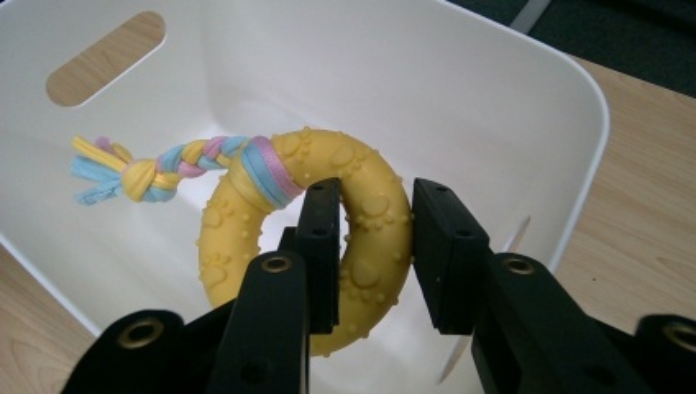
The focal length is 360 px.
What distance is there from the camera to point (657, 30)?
1272mm

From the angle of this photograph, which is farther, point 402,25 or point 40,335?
point 40,335

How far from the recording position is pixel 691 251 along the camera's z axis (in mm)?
261

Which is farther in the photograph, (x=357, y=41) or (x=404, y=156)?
(x=404, y=156)

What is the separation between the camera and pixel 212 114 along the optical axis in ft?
1.01

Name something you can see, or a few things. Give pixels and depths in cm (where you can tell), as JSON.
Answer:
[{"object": "yellow rubber ring toy", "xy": [248, 238]}, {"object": "white plastic bin", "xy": [460, 74], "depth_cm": 18.7}]

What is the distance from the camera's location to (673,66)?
119.5cm

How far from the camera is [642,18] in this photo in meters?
1.30

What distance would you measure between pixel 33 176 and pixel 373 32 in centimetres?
21.4

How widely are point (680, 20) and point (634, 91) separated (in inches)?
57.00

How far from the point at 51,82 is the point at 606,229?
513 millimetres

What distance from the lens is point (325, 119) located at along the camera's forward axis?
0.30 m

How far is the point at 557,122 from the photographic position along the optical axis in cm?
15.9

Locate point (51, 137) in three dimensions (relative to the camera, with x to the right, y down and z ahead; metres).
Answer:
(-0.180, -0.036, 0.215)

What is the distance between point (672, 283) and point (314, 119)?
29.3 centimetres

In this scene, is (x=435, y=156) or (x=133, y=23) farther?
(x=133, y=23)

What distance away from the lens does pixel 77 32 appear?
0.20 metres

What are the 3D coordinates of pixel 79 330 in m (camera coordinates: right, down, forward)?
(-0.188, 0.094, 0.249)
